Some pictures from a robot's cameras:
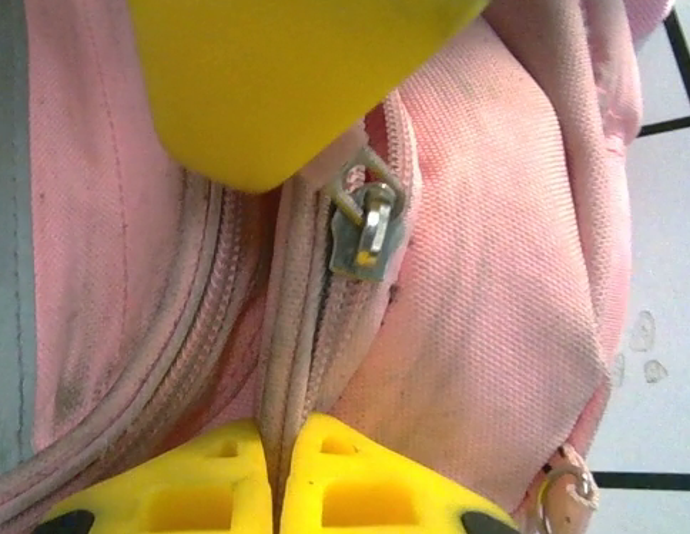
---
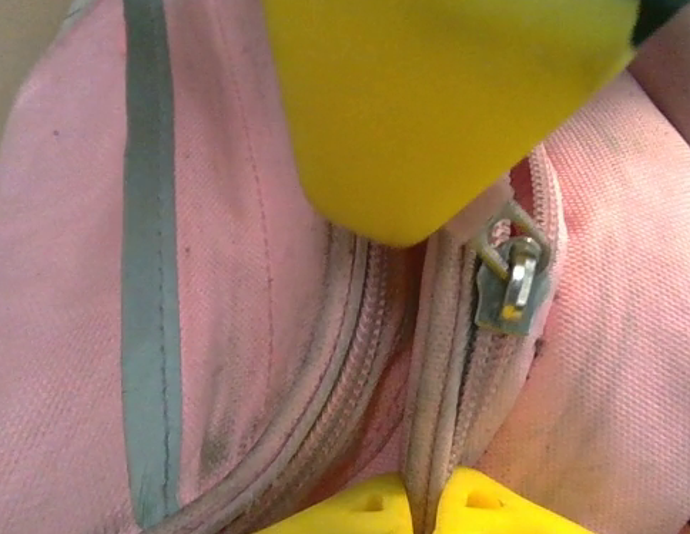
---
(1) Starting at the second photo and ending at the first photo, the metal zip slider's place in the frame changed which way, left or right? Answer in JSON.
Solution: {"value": "left"}
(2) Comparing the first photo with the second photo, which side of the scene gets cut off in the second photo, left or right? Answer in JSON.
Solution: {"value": "right"}
